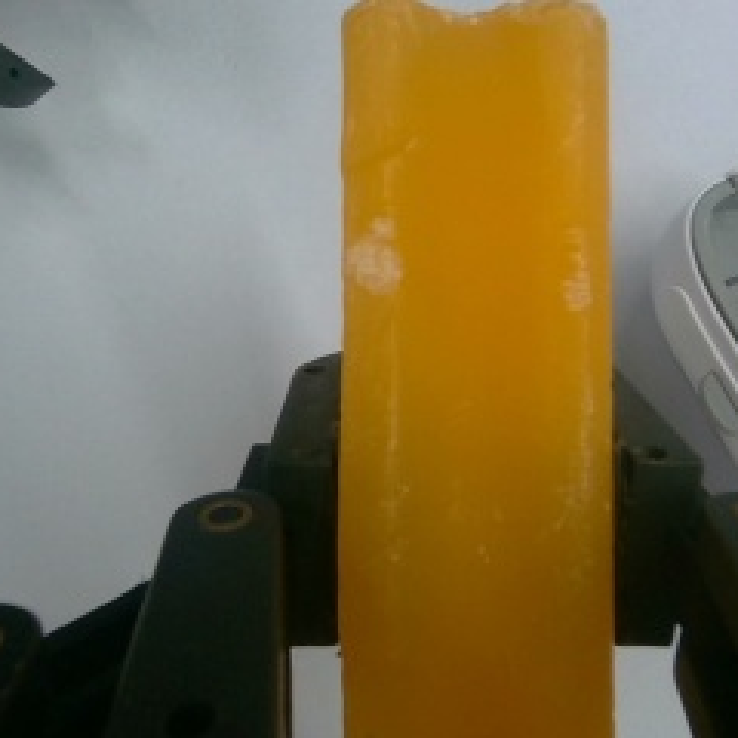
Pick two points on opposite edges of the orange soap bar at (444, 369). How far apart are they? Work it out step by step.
Real span ≈ 3.0 cm
Opposite edges: (342, 369), (610, 369)
Span in pixels = 610 − 342 = 268 px
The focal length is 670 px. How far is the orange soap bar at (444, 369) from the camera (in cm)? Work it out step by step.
Depth = focal length × real span / span in pixels = 670 × 3.0 / 268 = 7.5 cm
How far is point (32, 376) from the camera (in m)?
0.219
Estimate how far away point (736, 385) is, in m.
0.194
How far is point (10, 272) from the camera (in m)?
0.226
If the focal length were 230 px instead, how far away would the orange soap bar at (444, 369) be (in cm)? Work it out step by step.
Depth = focal length × real span / span in pixels = 230 × 3.0 / 268 = 2.6 cm
